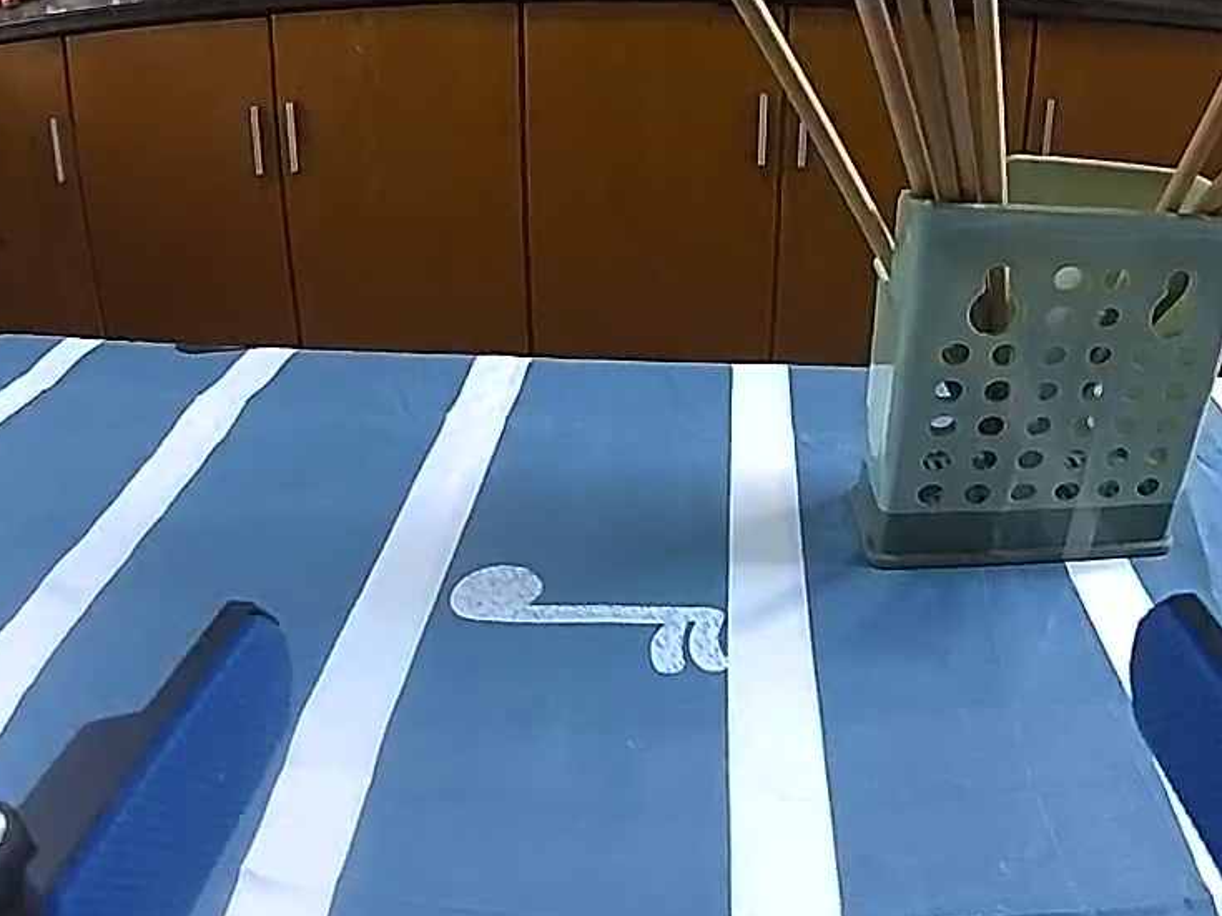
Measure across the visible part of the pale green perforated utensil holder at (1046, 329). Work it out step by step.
Physical size: about 15.7 cm
Edges: (1035, 559), (1079, 159)
Apparent size = sqrt((1079 - 1035)^2 + (559 - 159)^2) = 402 px
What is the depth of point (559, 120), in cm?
146.5
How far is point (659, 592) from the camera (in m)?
0.36
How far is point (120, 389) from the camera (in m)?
0.47
